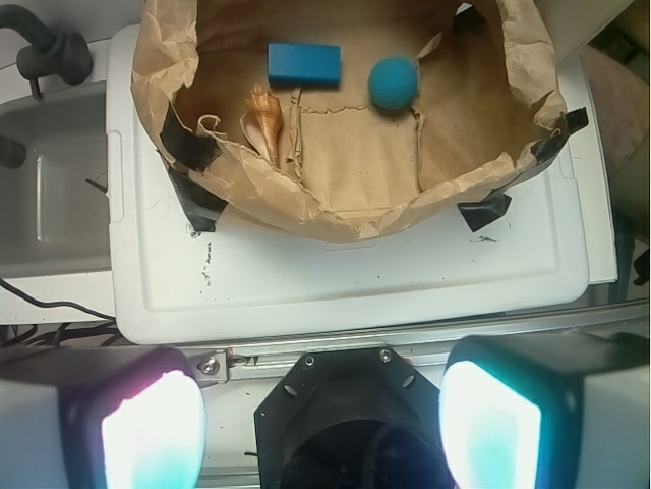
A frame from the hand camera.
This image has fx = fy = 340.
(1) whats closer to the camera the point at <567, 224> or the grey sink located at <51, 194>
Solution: the point at <567, 224>
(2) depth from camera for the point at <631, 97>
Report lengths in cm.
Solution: 38.2 cm
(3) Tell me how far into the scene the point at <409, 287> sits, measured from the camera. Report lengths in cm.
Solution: 27.8 cm
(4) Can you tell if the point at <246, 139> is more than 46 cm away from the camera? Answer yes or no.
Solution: no
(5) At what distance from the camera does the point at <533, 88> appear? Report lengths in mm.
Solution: 182 mm
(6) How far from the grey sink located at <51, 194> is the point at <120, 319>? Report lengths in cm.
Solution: 17.6 cm
